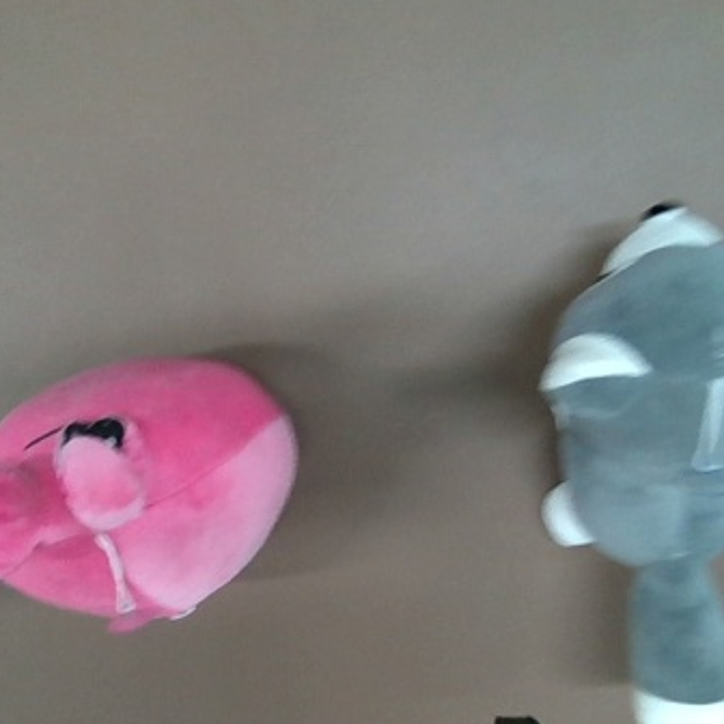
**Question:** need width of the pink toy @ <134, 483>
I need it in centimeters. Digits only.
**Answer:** 17

